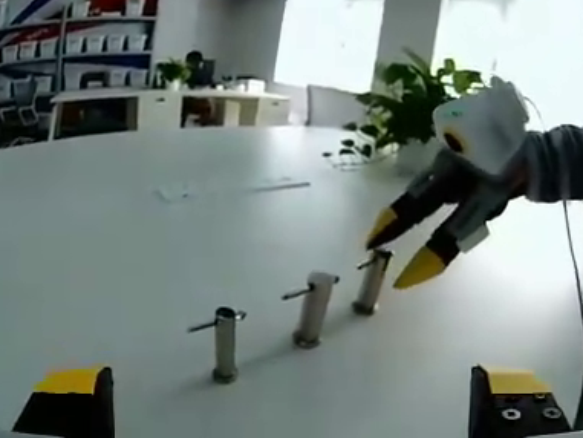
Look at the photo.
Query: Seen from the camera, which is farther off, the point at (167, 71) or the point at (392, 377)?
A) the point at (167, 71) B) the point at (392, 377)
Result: A
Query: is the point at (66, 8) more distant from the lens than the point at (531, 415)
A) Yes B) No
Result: A
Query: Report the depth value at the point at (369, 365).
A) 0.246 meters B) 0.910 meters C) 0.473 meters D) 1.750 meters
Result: A
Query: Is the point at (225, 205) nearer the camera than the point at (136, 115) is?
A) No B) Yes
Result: B
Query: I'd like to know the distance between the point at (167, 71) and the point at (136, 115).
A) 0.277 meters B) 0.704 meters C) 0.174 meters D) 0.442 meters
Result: B
